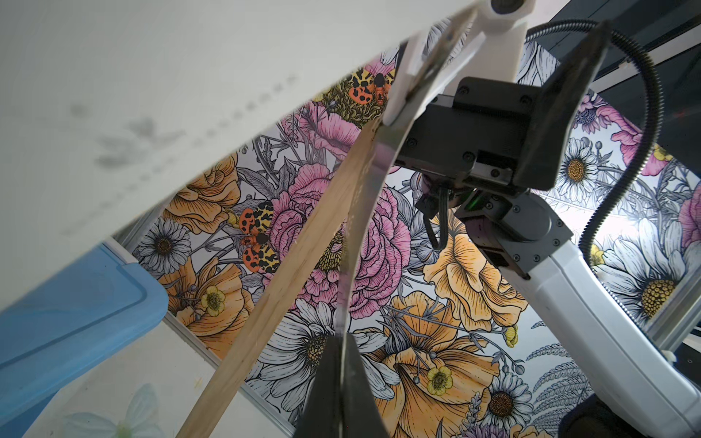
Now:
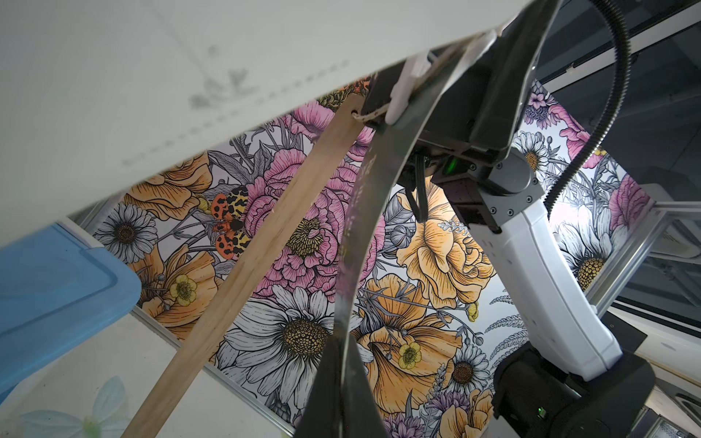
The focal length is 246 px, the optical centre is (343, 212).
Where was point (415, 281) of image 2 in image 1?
[444, 300]
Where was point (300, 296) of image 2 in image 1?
[323, 311]
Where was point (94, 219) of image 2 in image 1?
[137, 233]
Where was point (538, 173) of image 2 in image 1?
[586, 184]
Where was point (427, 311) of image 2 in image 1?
[459, 333]
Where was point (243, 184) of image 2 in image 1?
[268, 198]
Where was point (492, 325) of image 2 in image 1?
[535, 353]
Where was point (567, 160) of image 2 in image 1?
[622, 167]
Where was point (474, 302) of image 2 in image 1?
[513, 326]
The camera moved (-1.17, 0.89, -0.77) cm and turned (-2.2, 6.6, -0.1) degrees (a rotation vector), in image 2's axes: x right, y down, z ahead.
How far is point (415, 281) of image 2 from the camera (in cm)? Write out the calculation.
In image 1: (444, 300)
Lens distortion: small
Corrected for the turn = (444, 300) rotated by (2.2, -6.6, 0.1) degrees = (411, 286)
Parallax in y = 286 − 281 = 5 px, too small to triangulate
Depth by eye ≈ 59.7 cm
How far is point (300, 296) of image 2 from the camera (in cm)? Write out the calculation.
In image 1: (323, 311)
Lens distortion: small
Corrected for the turn = (323, 311) rotated by (2.2, -6.6, 0.1) degrees = (294, 302)
Parallax in x = 294 − 300 = -6 px, too small to triangulate
Depth by eye ≈ 57.6 cm
